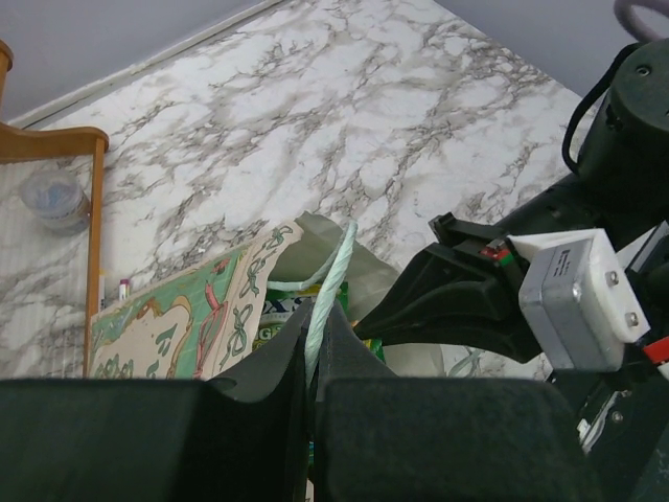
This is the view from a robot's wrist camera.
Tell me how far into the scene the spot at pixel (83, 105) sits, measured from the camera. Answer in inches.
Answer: 23.4 inches
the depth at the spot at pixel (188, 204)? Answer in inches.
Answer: 21.0 inches
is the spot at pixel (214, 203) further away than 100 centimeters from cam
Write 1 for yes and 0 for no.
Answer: 0
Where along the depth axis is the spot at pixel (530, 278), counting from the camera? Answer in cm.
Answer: 17.1 centimeters
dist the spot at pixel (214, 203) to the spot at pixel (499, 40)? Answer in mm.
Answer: 612 millimeters
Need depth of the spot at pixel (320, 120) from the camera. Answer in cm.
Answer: 61.7 centimeters
